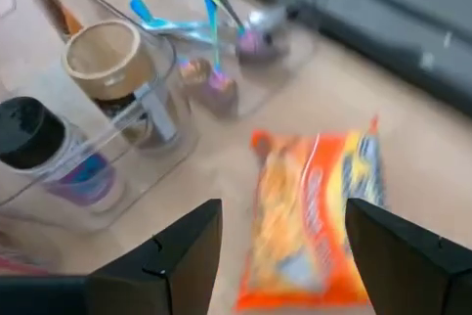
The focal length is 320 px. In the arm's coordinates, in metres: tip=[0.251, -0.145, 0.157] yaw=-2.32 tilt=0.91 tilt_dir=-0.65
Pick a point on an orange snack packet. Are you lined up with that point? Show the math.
Orange snack packet: at (315, 218)
Where the gripper would land if lowered vertically: (291, 276)
Offset right in the picture ≈ 0.019 m
Offset up in the picture ≈ 0.037 m
Picture right, in the arm's axes = (cos(yaw), sin(yaw)) = (cos(-2.32), sin(-2.32)) = (-0.681, -0.732)
Picture up, in the arm's axes = (-sin(yaw), cos(yaw)) = (0.732, -0.681)
Move = offset right × picture right + offset up × picture up = 0.019 × (-0.681, -0.732) + 0.037 × (0.732, -0.681) = (0.014, -0.039) m
Goal = tip + move = (0.251, -0.145) + (0.014, -0.039) = (0.265, -0.184) m
Length of the move = √(0.014² + (-0.039)²) = 0.041 m
Lined up (within 0.02 m)? 0.041 ≥ 0.02, so no
